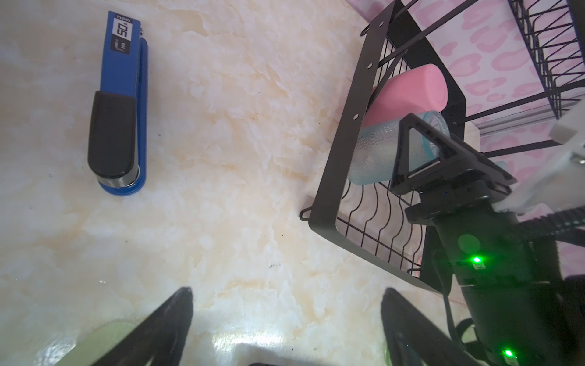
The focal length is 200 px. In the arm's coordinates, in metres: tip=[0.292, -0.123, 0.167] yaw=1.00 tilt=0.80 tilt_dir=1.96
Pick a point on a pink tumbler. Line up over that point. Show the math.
Pink tumbler: pixel (413, 92)
Where the gripper would land: (210, 253)
Gap right in the image ≈ 0.211 m
Gap up in the image ≈ 0.182 m
Image right, in the arm's axes = (cos(yaw), sin(yaw)) = (cos(1.00), sin(1.00)) = (0.540, 0.841)
Image up, in the arm's axes = (-sin(yaw), cos(yaw)) = (-0.841, 0.540)
Move = gap right × image right + gap up × image up = 0.211 × (0.540, 0.841) + 0.182 × (-0.841, 0.540) = (-0.039, 0.276) m
Target = tip + move = (0.292, -0.123) + (-0.039, 0.276) = (0.253, 0.153) m
Length of the move = √((-0.039)² + 0.276²) = 0.279 m
Lined up already (within 0.02 m)? 0.279 ≥ 0.02, so no
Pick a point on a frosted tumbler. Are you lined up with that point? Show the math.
Frosted tumbler: pixel (374, 154)
Where the gripper would land: (210, 253)
Gap right in the image ≈ 0.181 m
Gap up in the image ≈ 0.112 m
Image right, in the arm's axes = (cos(yaw), sin(yaw)) = (cos(1.00), sin(1.00)) = (0.540, 0.841)
Image up, in the arm's axes = (-sin(yaw), cos(yaw)) = (-0.841, 0.540)
Move = gap right × image right + gap up × image up = 0.181 × (0.540, 0.841) + 0.112 × (-0.841, 0.540) = (0.004, 0.213) m
Target = tip + move = (0.292, -0.123) + (0.004, 0.213) = (0.296, 0.090) m
Length of the move = √(0.004² + 0.213²) = 0.213 m
Lined up (within 0.02 m)? 0.213 ≥ 0.02, so no
